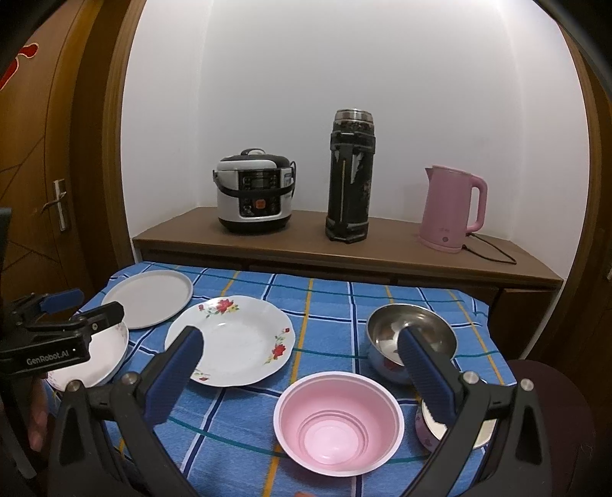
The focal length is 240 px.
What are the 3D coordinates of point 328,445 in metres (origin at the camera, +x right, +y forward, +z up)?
(0.030, 0.180, -0.184)

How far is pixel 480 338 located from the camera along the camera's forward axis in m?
0.31

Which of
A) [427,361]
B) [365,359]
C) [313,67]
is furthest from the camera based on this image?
[313,67]

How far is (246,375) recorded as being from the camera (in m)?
0.24

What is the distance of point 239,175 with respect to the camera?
522mm

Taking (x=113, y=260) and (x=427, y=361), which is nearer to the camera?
(x=427, y=361)

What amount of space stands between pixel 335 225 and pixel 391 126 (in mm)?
481

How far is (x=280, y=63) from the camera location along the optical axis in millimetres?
636

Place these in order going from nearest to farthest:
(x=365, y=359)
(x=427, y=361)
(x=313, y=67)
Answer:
(x=427, y=361)
(x=365, y=359)
(x=313, y=67)

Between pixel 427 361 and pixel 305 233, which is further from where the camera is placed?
pixel 305 233

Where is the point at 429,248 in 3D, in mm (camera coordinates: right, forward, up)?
(355, 567, 36)

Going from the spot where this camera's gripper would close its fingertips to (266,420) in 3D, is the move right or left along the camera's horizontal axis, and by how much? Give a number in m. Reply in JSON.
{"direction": "left", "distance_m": 0.035}

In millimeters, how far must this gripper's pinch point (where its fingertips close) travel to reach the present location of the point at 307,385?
116

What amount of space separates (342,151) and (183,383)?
51.8cm

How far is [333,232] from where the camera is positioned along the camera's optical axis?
57.1 centimetres

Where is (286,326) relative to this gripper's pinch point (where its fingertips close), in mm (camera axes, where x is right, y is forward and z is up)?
(-18, 189, -54)

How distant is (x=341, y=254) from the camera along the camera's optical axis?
0.50m

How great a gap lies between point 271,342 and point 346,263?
0.26 metres

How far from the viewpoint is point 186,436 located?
17.1 centimetres

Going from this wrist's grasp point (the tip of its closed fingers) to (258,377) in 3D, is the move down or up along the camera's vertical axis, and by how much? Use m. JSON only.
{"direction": "down", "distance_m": 0.092}

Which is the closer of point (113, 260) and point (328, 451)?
point (328, 451)

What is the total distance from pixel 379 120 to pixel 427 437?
87.3 cm

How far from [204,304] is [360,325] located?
0.827 feet

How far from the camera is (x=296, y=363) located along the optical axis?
0.29 meters

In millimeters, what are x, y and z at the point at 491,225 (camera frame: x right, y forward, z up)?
(839, 757, 158)

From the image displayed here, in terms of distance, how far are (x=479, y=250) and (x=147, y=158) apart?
1.08 metres

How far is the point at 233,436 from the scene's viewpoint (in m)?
0.18
